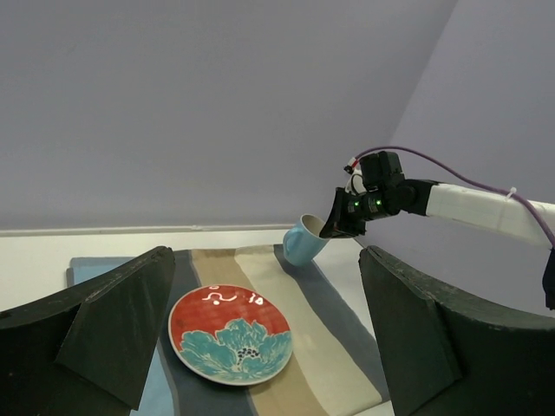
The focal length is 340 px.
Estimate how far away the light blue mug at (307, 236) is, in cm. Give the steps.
Real size ≈ 12.1 cm
Edge pixels: (286, 259), (322, 221)
Size in the image = √((322 − 286)² + (259 − 221)²) = 52 px
Distance = focal length × real size ÷ size in the image = 340 × 12.1 ÷ 52 = 79.1 cm
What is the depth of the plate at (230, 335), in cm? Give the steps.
Real size ≈ 21.1 cm
Edge pixels: (169, 335), (290, 335)
Size in the image = 290 − 169 = 121 px
Distance = focal length × real size ÷ size in the image = 340 × 21.1 ÷ 121 = 59.3 cm
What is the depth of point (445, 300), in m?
0.083
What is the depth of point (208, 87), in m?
0.691
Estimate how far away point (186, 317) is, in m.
0.581
